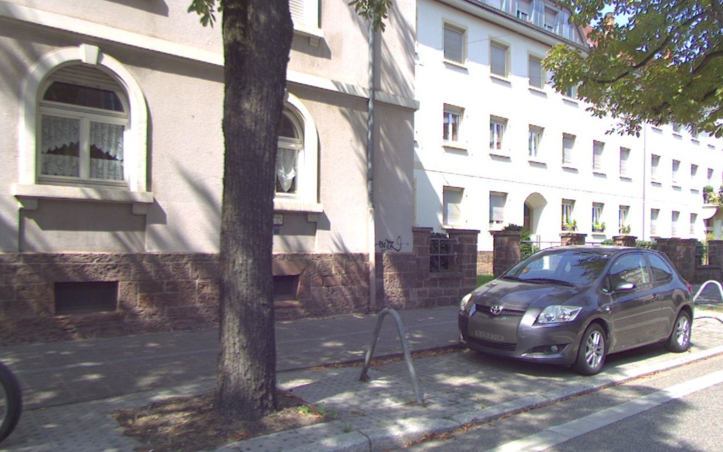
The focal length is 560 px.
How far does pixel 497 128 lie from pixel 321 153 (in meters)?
14.8

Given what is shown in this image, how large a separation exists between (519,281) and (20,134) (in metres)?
6.60

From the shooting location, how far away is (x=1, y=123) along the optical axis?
703cm

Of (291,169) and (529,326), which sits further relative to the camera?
(291,169)

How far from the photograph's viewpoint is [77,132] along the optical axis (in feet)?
25.6

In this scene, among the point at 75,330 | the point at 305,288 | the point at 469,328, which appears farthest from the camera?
the point at 305,288

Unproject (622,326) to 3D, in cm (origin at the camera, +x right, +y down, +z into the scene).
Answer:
(329, 121, 707)

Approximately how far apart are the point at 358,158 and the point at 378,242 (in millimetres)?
1614

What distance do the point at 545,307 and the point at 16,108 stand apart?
22.7ft

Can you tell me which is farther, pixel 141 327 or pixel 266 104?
pixel 141 327

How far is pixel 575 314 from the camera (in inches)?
257

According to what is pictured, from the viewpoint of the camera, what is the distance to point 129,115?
8.23m

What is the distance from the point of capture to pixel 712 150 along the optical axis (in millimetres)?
36875

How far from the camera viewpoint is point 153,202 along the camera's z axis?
27.0ft

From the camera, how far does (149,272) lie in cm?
811

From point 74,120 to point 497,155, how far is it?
58.6 feet

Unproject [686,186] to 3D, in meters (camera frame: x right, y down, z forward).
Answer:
(19.74, -2.30, 34.35)

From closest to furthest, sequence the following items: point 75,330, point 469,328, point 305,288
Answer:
point 469,328 → point 75,330 → point 305,288

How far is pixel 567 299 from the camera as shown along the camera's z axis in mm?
6617

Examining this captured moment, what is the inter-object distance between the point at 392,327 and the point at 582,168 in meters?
21.2

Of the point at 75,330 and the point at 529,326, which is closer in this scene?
the point at 529,326

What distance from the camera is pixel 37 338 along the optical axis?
23.5ft

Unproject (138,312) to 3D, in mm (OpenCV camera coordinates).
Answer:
(-3186, 1189, 7980)
